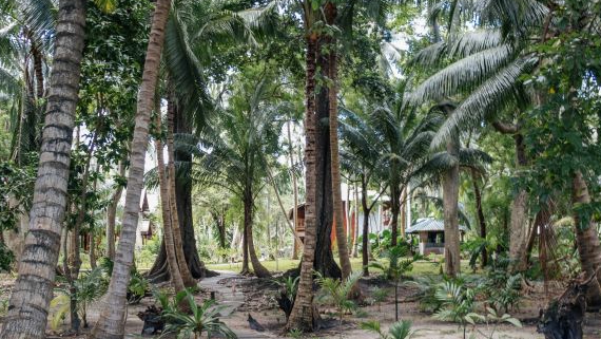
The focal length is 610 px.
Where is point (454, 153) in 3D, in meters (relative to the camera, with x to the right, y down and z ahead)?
(4.87, -0.50, 19.41)

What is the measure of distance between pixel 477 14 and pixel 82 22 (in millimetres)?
12134

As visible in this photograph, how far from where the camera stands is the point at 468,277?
1348cm

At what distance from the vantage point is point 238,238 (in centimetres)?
4884

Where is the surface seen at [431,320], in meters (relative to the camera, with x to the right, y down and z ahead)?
(2.75, 3.17, 12.88)

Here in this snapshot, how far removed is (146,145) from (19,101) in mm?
12248

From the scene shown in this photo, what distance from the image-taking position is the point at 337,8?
1208cm

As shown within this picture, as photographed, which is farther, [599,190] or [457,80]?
[457,80]

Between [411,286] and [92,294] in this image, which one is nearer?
[92,294]

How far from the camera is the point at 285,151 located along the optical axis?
26.0 m

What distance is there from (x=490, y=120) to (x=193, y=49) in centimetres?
755

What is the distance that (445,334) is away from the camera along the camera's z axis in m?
11.0

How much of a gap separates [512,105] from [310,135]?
714cm

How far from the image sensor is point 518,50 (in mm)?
13345

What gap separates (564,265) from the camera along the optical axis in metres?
18.1

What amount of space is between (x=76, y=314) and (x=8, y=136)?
1963cm

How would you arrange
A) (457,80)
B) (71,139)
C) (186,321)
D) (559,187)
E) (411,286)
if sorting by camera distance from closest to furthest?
(71,139) → (559,187) → (186,321) → (457,80) → (411,286)

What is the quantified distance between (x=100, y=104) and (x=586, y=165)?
738 centimetres

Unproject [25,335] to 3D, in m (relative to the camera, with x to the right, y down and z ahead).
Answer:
(-1.84, 1.11, 3.98)

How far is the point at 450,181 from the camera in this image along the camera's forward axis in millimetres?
20405

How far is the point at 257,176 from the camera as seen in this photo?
22.3m

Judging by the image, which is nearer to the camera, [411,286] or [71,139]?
[71,139]

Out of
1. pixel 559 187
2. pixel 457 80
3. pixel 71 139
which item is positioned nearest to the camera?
pixel 71 139
